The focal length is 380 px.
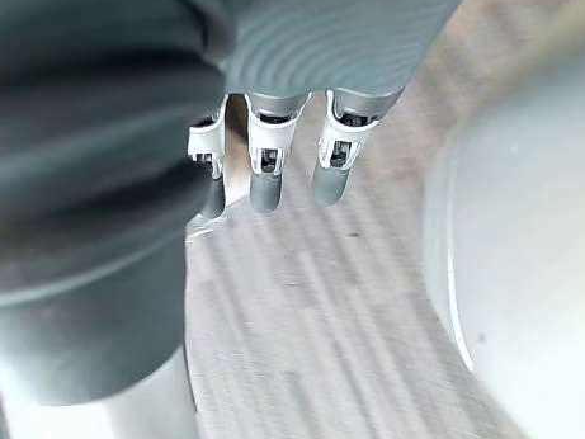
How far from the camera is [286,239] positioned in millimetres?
714

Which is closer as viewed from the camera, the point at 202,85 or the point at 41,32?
the point at 41,32

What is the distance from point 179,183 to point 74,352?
0.03 metres

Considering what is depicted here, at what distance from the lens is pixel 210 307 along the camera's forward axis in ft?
2.68

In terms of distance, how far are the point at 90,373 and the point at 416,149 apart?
585 millimetres

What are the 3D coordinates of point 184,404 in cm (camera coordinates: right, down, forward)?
(-2.3, 4.0, 7.9)

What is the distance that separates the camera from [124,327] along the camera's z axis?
65mm

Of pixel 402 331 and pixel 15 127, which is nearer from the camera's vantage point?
pixel 15 127

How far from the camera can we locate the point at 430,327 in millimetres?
588

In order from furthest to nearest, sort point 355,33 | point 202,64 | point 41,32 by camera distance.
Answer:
1. point 355,33
2. point 202,64
3. point 41,32

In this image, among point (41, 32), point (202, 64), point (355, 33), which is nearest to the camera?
point (41, 32)

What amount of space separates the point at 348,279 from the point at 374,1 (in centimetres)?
59.4

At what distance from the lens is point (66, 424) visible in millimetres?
66

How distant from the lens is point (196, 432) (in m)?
0.08

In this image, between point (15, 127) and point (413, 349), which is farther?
point (413, 349)

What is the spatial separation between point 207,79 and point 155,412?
0.06m

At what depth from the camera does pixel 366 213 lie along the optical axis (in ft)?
2.08

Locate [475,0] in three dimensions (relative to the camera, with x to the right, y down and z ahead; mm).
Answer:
(235, -284, 556)

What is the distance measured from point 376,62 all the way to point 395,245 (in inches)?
21.11

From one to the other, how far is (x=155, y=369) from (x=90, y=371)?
0.040 feet

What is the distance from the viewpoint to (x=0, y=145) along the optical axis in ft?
0.14

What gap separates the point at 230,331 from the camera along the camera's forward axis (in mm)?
789

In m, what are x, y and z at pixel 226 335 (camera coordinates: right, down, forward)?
(-0.139, 0.247, 0.793)
